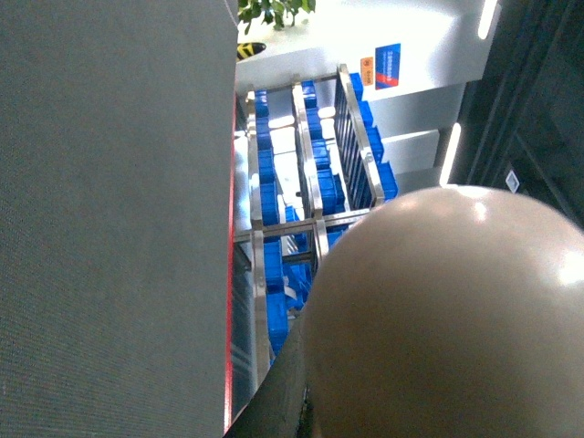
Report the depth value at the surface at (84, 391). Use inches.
9.9 in
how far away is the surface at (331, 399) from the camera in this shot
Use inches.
2.6 in
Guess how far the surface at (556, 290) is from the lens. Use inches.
2.2 in
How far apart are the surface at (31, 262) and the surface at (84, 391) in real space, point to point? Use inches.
3.8 in
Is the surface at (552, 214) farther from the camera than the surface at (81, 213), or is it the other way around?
The surface at (81, 213)
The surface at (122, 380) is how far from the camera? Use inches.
11.5 in
